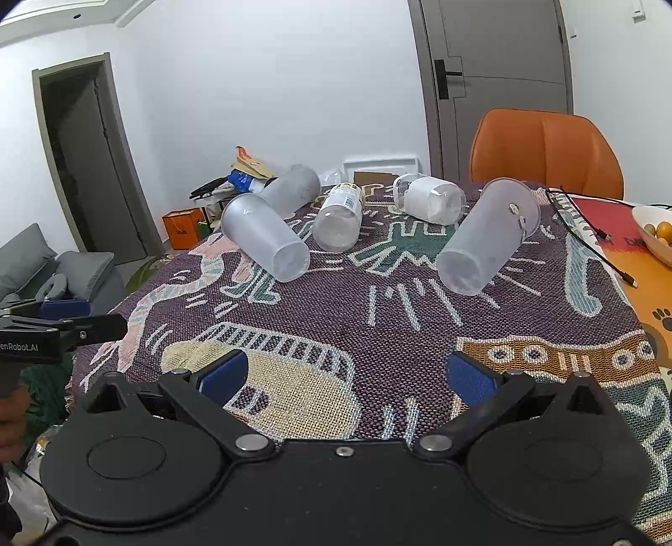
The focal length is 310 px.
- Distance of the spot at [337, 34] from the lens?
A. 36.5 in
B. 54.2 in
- B.
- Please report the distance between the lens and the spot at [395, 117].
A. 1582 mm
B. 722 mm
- A.
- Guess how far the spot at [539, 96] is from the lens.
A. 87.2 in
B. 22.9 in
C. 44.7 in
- C.
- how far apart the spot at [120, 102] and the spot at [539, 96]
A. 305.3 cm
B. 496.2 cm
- A.
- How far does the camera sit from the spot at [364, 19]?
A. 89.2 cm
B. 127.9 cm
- B.
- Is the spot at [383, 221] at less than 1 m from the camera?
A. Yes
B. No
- A.
